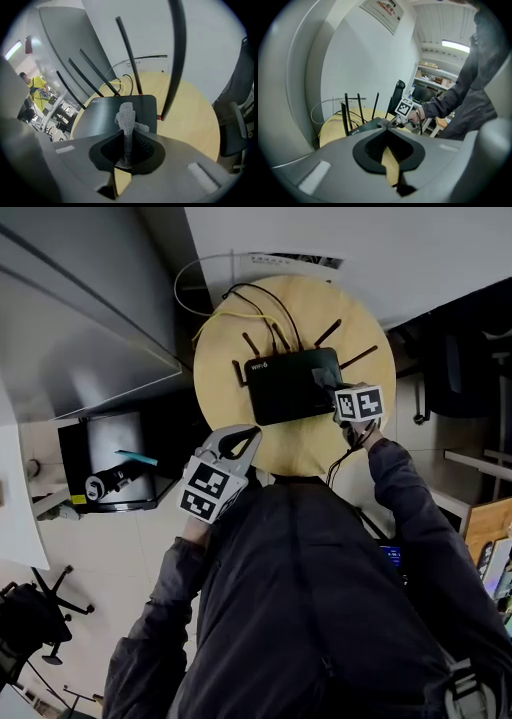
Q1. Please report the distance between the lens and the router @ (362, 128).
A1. 289 mm.

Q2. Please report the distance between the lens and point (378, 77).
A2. 624 mm.

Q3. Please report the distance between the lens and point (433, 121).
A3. 1875 mm.

